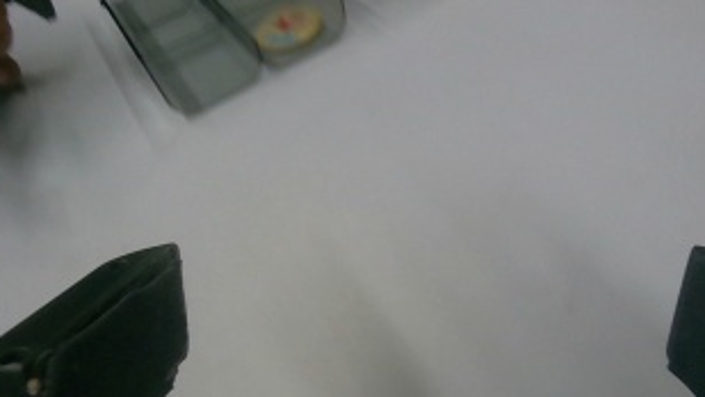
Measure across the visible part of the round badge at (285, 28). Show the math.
Actual size ≈ 4.5 cm
Endpoints: (256, 39), (321, 17)
Apparent size = √((321 - 256)² + (39 - 17)²) = 69 px
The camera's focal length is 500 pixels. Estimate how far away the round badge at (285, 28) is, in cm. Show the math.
Distance from the camera = focal length × actual size / apparent size = 500 × 4.5 / 69 = 32.6 cm
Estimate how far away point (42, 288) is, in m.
0.239
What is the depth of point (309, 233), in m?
0.234
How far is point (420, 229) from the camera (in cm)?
22.5
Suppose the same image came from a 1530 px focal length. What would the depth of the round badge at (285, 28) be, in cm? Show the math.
Distance from the camera = focal length × actual size / apparent size = 1530 × 4.5 / 69 = 99.8 cm
